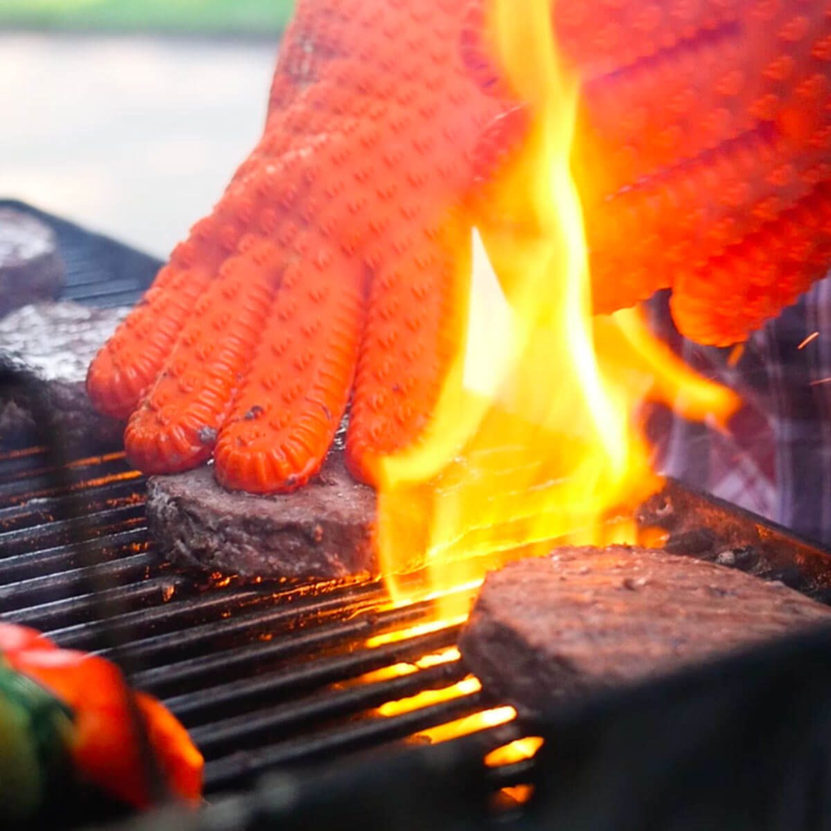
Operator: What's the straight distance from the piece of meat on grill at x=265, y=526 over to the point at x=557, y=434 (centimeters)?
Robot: 17.5
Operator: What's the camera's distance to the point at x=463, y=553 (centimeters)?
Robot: 62.1
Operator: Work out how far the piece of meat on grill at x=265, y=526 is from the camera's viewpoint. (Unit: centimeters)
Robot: 59.5
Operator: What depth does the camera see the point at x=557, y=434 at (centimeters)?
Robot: 71.0
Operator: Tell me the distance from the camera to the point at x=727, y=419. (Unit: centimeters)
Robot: 77.9
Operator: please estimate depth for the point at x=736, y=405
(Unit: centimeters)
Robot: 77.1
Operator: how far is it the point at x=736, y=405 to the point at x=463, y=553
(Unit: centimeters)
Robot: 21.8
